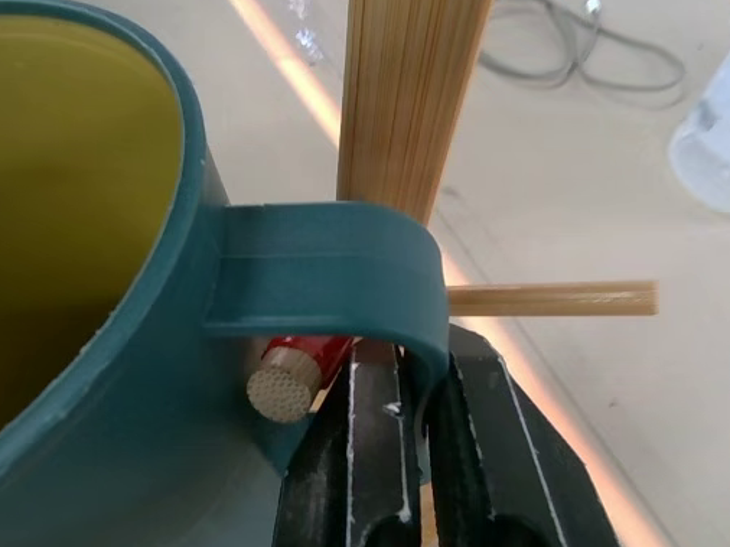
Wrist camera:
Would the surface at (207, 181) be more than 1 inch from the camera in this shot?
Yes
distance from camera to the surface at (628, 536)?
Roughly 9.1 inches
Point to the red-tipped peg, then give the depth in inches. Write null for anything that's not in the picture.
(289, 375), 3.1 inches
